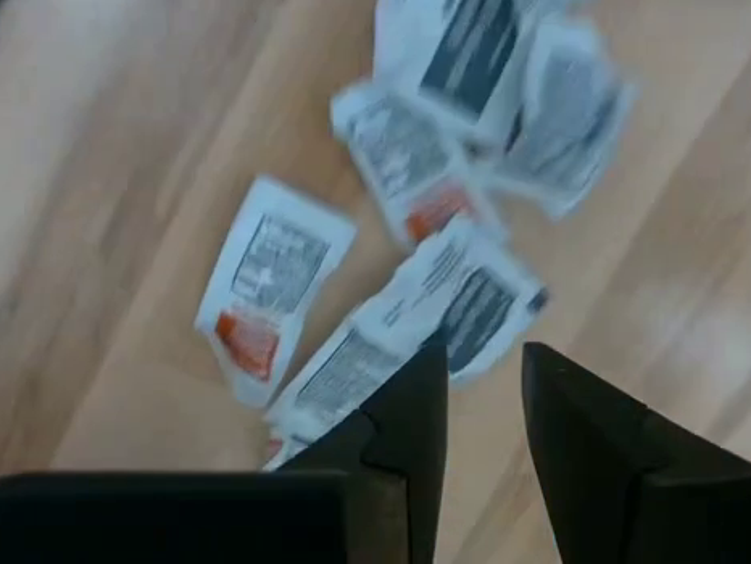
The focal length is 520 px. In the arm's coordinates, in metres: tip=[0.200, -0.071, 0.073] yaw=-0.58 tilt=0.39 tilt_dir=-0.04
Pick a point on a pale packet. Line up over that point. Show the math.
Pale packet: pixel (453, 298)
Where the gripper would land: (409, 313)
Offset right in the image ~ 0.015 m
Offset up in the image ~ 0.004 m
Image right, in the arm's axes = (cos(yaw), sin(yaw)) = (cos(-0.58), sin(-0.58)) = (0.836, -0.548)
Image up, in the arm's axes = (-sin(yaw), cos(yaw)) = (0.548, 0.836)
Move = offset right * image right + offset up * image up = 0.015 * (0.836, -0.548) + 0.004 * (0.548, 0.836) = (0.015, -0.005) m
Target = tip + move = (0.200, -0.071) + (0.015, -0.005) = (0.215, -0.076) m
Distance to move = sqrt(0.015**2 + (-0.005)**2) = 0.016 m
Lined up already (within 0.02 m)? 0.016 < 0.02, so yes
